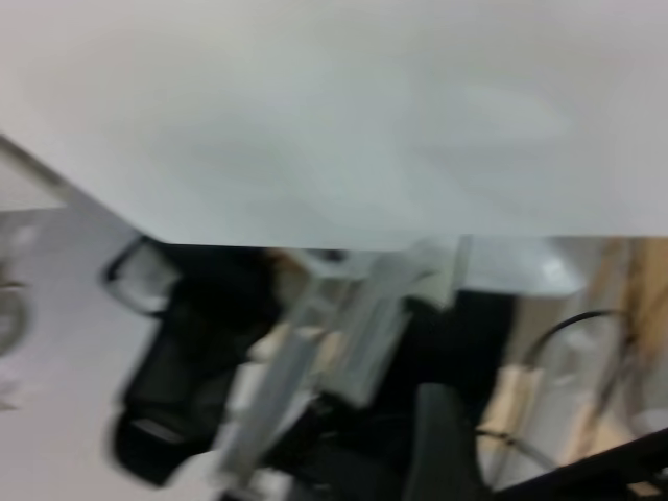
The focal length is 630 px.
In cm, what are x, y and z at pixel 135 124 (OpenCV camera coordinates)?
(-15.7, -10.6, 51.8)

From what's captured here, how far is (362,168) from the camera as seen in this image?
0.420m

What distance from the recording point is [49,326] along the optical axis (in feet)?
7.117

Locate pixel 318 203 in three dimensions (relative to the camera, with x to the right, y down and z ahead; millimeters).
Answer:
(-8, -42, 499)

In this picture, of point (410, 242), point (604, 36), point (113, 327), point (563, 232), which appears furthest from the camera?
point (113, 327)

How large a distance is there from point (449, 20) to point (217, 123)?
0.223 m

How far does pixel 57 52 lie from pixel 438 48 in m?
0.300

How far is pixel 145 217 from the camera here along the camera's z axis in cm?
75.1

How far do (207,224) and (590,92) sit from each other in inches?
18.42

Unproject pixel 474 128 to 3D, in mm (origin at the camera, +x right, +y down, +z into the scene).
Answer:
(76, -66, 332)

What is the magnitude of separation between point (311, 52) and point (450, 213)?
0.484 ft

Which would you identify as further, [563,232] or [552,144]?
[563,232]

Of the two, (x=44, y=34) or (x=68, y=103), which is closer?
(x=44, y=34)

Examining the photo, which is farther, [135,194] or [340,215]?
[135,194]

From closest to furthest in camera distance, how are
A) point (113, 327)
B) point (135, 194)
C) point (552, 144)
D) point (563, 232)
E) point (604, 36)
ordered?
1. point (604, 36)
2. point (552, 144)
3. point (563, 232)
4. point (135, 194)
5. point (113, 327)

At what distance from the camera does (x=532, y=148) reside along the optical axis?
32.6 cm

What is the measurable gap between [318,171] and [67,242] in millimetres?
2045

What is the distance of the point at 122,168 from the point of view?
62.9 cm

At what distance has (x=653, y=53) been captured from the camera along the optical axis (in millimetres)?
242

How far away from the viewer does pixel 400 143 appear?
0.375 m

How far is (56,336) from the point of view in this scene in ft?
7.075

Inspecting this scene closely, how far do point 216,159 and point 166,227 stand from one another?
0.845 feet

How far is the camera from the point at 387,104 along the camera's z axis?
0.347 meters
